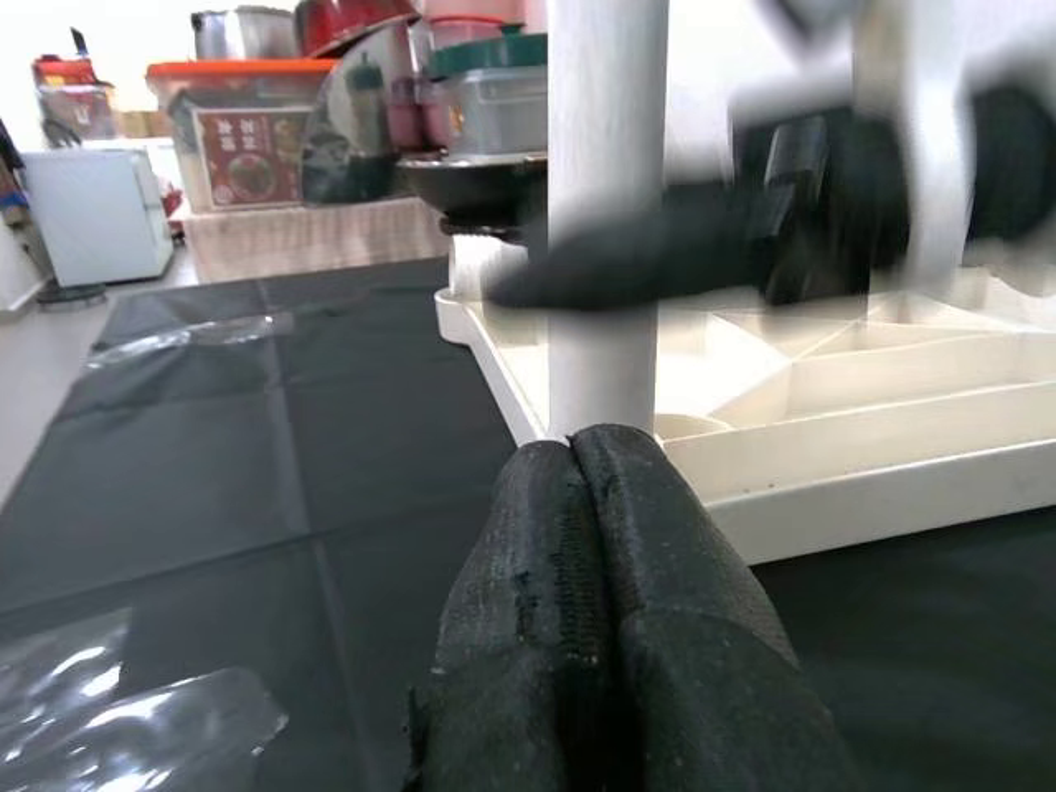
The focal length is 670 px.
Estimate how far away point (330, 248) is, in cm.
123.7
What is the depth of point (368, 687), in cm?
22.8
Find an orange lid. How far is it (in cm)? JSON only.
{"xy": [182, 70], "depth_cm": 109.5}
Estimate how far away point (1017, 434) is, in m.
0.33
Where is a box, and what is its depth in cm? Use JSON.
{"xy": [236, 114], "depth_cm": 113.6}
